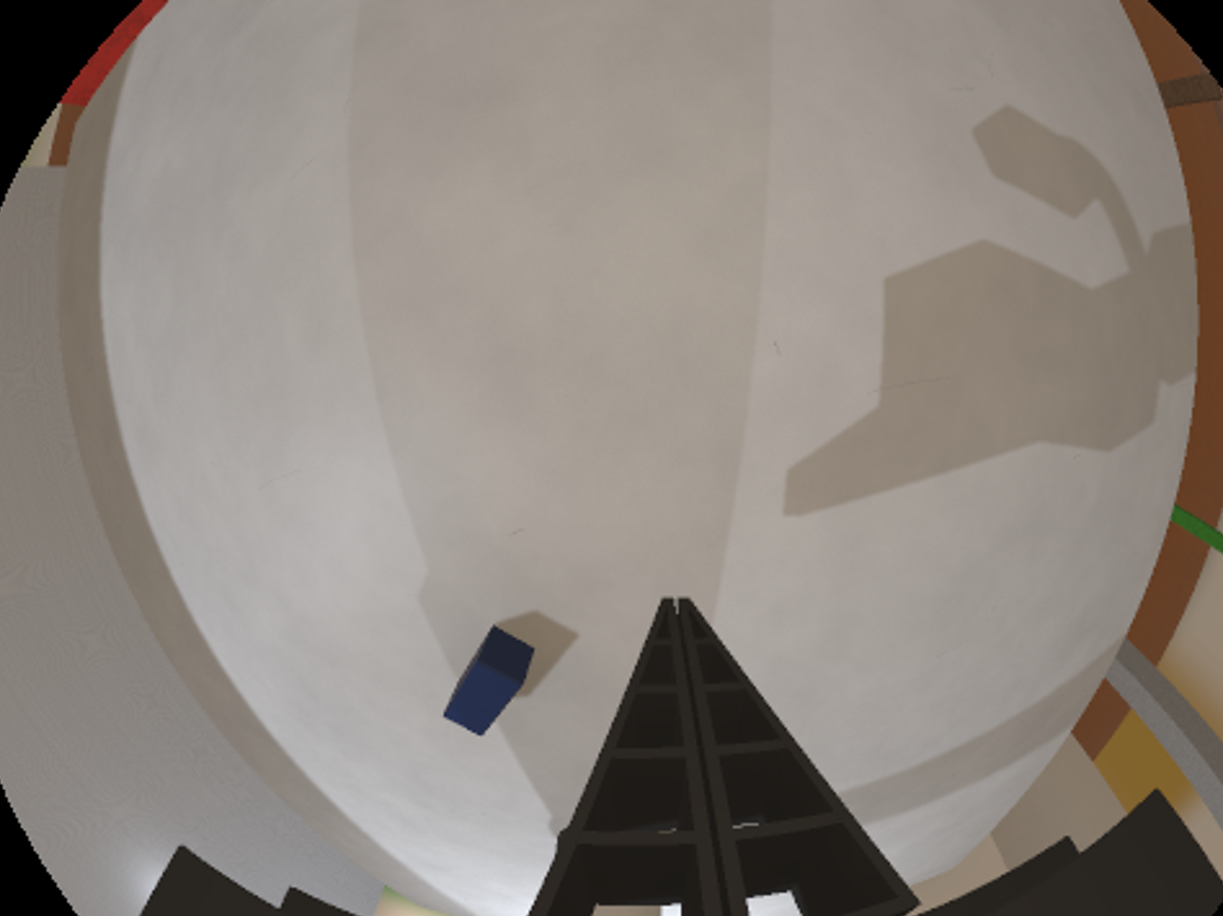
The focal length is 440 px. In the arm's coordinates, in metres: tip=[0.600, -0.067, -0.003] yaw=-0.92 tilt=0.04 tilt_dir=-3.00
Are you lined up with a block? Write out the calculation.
Block: pixel (488, 682)
Going straight down, the gripper lands at: (667, 543)
Offset right in the image ≈ -0.073 m
Offset up in the image ≈ -0.054 m
Image right, in the arm's axes = (cos(yaw), sin(yaw)) = (cos(-0.92), sin(-0.92)) = (0.606, -0.796)
Image up, in the arm's axes = (-sin(yaw), cos(yaw)) = (0.796, 0.606)
Move = offset right × image right + offset up × image up = -0.073 × (0.606, -0.796) + (-0.054) × (0.796, 0.606) = (-0.087, 0.025) m
Goal = tip + move = (0.600, -0.067) + (-0.087, 0.025) = (0.513, -0.042) m
Length of the move = √((-0.087)² + 0.025²) = 0.091 m
Lined up (within 0.02 m)? 0.091 ≥ 0.02, so no
